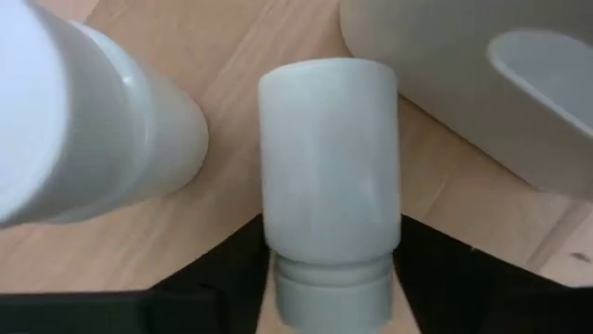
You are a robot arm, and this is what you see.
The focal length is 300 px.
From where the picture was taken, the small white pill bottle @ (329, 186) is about 76 millimeters away.
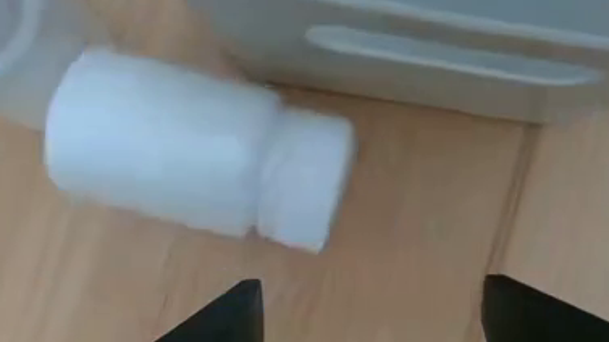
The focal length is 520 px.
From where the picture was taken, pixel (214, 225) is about 130 millimeters away.
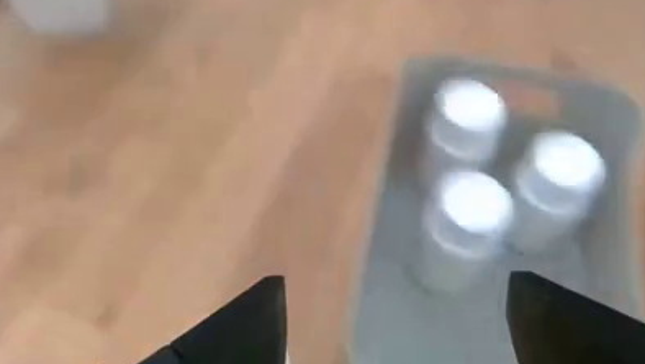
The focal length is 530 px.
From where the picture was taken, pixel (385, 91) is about 404 millimeters away.
